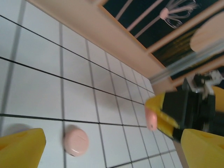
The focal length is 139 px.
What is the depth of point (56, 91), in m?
0.291
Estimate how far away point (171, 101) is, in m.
0.219
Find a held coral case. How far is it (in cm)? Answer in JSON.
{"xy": [151, 119], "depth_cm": 24.0}
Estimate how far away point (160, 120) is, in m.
0.282
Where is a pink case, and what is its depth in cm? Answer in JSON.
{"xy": [76, 141], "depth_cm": 24.7}
